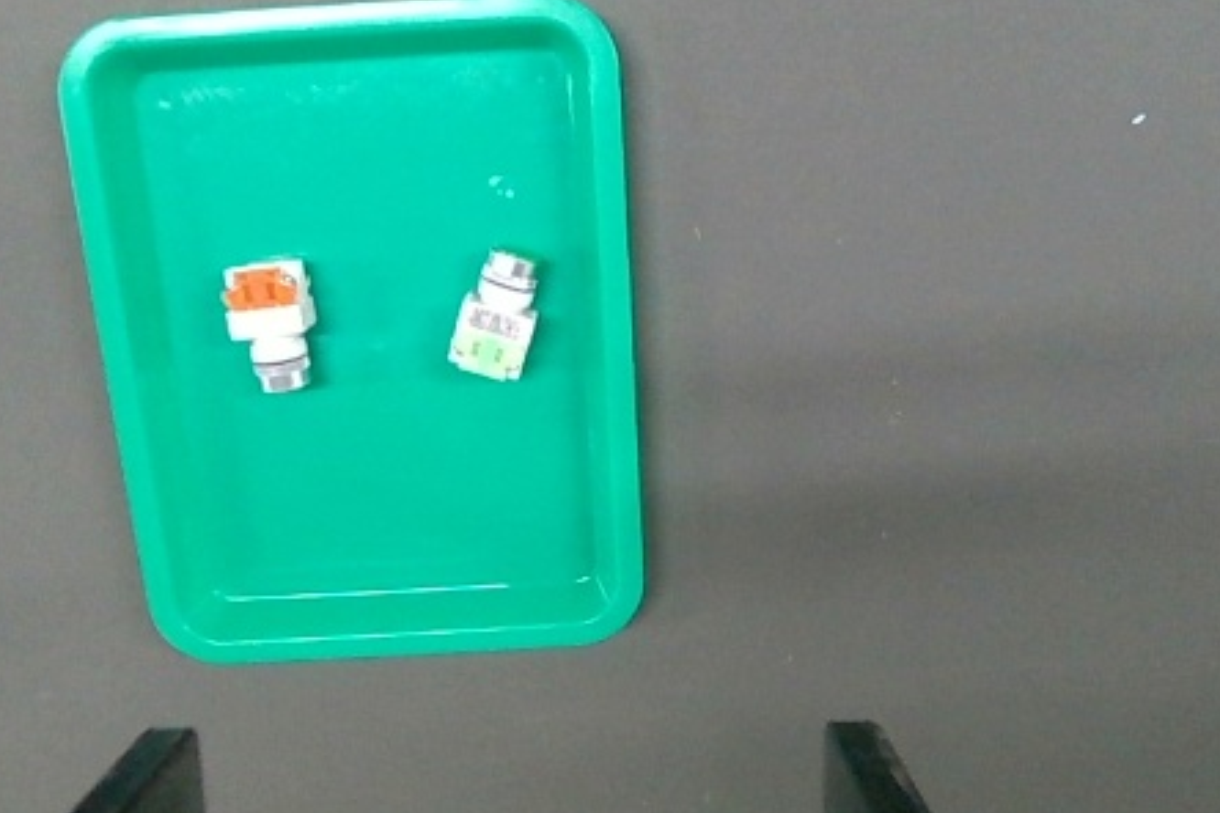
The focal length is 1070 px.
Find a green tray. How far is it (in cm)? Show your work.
Location: (408, 504)
Opposite edges: (334, 5), (375, 652)
Size in the image = sqrt((375 - 334)^2 + (652 - 5)^2) = 648 px
True size: about 33.0 cm
Depth = focal length * true size / size in the image = 1070 * 33.0 / 648 = 54.5 cm
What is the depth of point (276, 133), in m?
0.529
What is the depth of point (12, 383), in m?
0.562
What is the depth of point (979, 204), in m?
0.541
